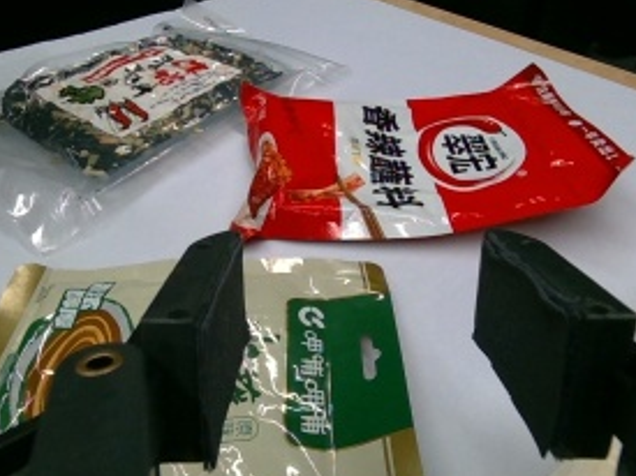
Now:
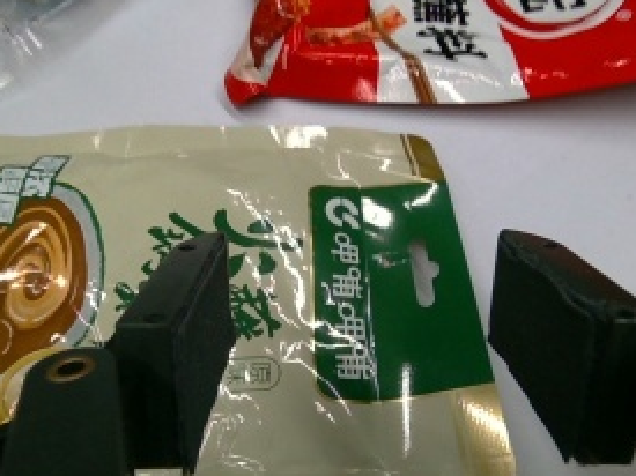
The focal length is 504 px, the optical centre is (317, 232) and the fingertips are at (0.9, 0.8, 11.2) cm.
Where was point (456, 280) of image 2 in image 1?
[392, 362]
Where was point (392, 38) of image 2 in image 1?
[353, 194]
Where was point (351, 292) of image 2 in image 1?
[315, 372]
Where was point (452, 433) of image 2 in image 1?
[384, 467]
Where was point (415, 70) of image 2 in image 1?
[368, 216]
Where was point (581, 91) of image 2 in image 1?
[492, 226]
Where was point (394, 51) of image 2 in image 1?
[353, 204]
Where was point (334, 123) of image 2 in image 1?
[308, 255]
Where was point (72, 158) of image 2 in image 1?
[117, 283]
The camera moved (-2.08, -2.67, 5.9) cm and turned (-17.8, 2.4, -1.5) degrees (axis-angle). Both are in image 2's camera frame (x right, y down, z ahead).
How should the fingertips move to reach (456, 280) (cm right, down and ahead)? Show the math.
Same point in image 1: (392, 362)
Lens distortion: small
Corrected for the turn = (392, 362) rotated by (17.8, -2.4, 1.5) degrees = (367, 204)
Disparity in x = 367 - 456 = -89 px
Pixels from centre = 367 - 317 = 50 px
Depth = (focal length * move right - pixels from centre * move ahead) / disparity = (504 * (-2.08) - 50 * 5.9) / (-89) = (-1048.32 - 295) / (-89) = -1343.32 / (-89) = 15.1 cm
Right of the camera = (x - centre x) * depth / focal length = (456 - 317) * 15.1 / 504 = 4.2 cm
Down from the camera = (y - centre y) * depth / focal length = (280 - 232) * 15.1 / 504 = 1.4 cm
Offset = (right, down, depth) - fingertips = (4.2, 1.4, 15.1) - (0.9, 0.8, 11.2) = (3.3, 0.6, 3.9) cm
Between the fingers? no
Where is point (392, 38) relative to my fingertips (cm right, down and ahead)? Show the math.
Same point in image 1: (353, 194)
Lens distortion: small
Corrected for the turn = (353, 194) rotated by (17.8, -2.4, 1.5) degrees = (337, 28)
Disparity in x = 337 - 392 = -55 px
Pixels from centre = 337 - 317 = 20 px
Depth = (focal length * move right - pixels from centre * move ahead) / disparity = (504 * (-2.08) - 20 * 5.9) / (-55) = (-1048.32 - 118) / (-55) = -1166.32 / (-55) = 21.2 cm
Right of the camera = (x - centre x) * depth / focal length = (392 - 317) * 21.2 / 504 = 3.2 cm
Down from the camera = (y - centre y) * depth / focal length = (38 - 232) * 21.2 / 504 = -8.2 cm
Offset = (right, down, depth) - fingertips = (3.2, -8.2, 21.2) - (0.9, 0.8, 11.2) = (2.3, -9.0, 10.0) cm
Between the fingers? no
